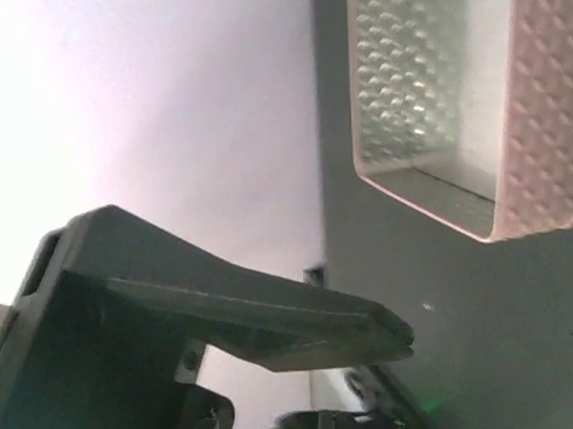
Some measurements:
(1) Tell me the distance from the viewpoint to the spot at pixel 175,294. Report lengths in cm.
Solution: Roughly 11.9 cm.
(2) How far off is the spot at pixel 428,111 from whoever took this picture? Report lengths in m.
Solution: Roughly 0.416 m.
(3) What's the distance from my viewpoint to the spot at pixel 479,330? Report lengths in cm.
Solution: Roughly 39.9 cm.
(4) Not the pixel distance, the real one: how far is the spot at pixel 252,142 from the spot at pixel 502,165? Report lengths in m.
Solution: Roughly 0.482 m.
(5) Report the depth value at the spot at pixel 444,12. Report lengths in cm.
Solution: Roughly 37.9 cm.
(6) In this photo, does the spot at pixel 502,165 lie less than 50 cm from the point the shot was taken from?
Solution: Yes.
